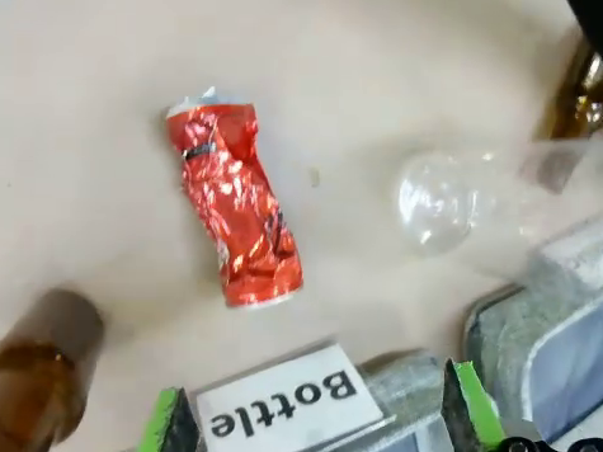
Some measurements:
Roughly how long would you say the crushed red can is?
Answer: 11.9cm
I'd like to know the width of the crushed red can.
Answer: 4.7cm
From this vantage point, how far off is the crushed red can?
Answer: 26.4cm
